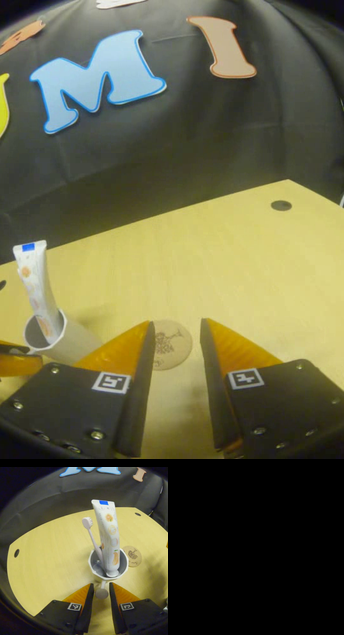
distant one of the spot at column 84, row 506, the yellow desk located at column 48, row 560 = The spot at column 84, row 506.
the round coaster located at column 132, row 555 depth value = 0.232 meters.
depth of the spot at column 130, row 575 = 0.199 meters.
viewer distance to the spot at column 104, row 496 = 0.391 meters.
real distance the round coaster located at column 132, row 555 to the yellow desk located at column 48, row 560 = 0.316 meters.
